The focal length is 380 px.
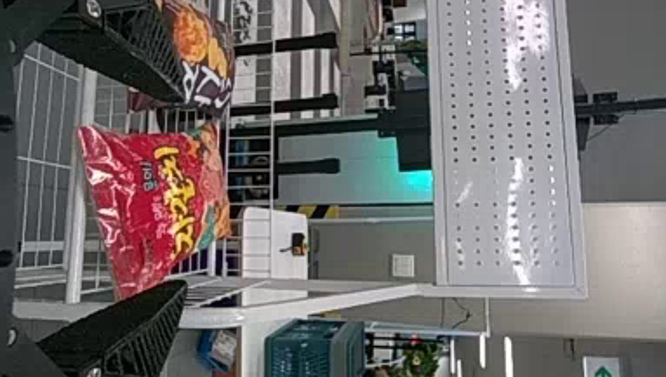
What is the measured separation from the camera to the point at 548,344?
9.060ft

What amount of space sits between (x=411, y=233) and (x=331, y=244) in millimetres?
464

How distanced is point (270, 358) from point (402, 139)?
3.099 feet

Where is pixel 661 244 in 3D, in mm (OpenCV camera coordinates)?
(1629, 276, 1858)

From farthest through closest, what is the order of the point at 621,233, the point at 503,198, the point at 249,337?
the point at 621,233 > the point at 249,337 > the point at 503,198

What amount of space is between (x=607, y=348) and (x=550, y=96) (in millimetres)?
2992

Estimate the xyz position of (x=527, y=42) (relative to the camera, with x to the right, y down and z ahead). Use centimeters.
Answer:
(28.5, -21.4, 54.9)

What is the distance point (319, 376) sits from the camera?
104.9cm

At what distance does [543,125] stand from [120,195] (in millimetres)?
535

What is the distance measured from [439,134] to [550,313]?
1.830 meters

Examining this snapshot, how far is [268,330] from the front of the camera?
1136 mm

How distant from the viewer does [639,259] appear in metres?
1.870

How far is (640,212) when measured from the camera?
1893mm

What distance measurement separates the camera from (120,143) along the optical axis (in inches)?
14.49

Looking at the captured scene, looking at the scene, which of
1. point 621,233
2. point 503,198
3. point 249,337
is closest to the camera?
point 503,198

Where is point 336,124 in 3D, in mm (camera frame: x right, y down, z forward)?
(13, -261, 1536)

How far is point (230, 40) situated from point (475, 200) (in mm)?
415

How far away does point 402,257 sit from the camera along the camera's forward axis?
2106 mm

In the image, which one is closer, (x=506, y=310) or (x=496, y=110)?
(x=496, y=110)

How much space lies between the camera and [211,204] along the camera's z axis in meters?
0.488

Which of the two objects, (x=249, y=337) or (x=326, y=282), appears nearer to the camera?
(x=326, y=282)

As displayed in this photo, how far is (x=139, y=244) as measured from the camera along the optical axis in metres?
0.372

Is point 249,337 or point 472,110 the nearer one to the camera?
point 472,110
